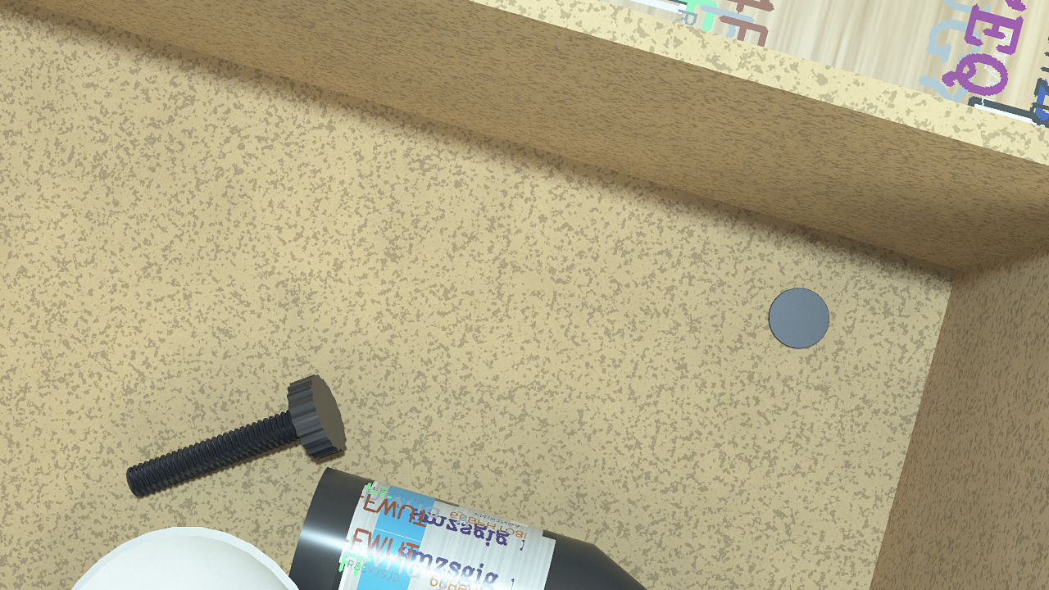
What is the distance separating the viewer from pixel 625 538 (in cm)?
61.8

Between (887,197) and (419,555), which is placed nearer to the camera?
(887,197)

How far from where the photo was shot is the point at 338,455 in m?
0.620

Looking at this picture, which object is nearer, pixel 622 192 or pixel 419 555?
pixel 419 555

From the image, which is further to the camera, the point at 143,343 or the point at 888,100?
the point at 143,343

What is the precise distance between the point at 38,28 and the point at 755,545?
0.324 m

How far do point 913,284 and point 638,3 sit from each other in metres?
0.145

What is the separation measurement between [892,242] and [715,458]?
0.100 meters

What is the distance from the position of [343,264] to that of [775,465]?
0.174 metres

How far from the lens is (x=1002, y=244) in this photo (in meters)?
0.540

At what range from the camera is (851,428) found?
620 millimetres

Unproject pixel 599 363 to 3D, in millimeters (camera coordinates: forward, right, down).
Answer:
(621, 27, 25)

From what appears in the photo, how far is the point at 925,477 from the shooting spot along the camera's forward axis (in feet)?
1.909

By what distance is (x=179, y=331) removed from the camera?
62.2cm

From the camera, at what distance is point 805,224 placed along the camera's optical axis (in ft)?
2.036

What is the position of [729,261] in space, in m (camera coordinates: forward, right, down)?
(0.624, 0.075, -0.012)

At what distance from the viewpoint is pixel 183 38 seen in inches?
23.80
